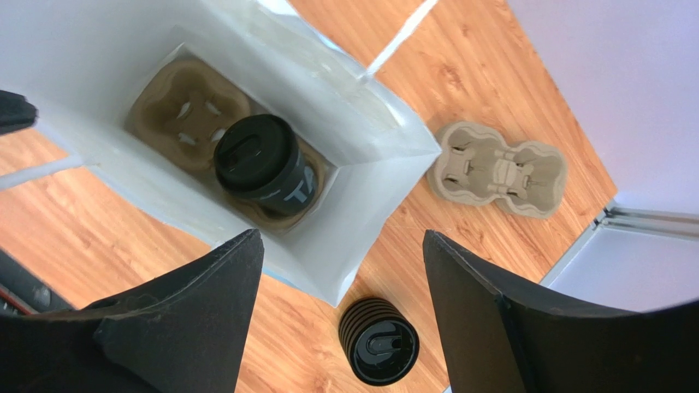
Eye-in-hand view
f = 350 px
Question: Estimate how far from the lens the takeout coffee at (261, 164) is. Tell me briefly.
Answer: Roughly 12.7 inches.

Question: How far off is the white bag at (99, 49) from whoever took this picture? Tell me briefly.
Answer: That's 10.7 inches.

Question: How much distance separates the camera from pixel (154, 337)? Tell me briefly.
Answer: It's 2.6 inches away.

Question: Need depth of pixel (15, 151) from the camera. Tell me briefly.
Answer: 14.5 inches from the camera.

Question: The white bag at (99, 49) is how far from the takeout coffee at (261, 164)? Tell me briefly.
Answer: Approximately 6.0 inches.

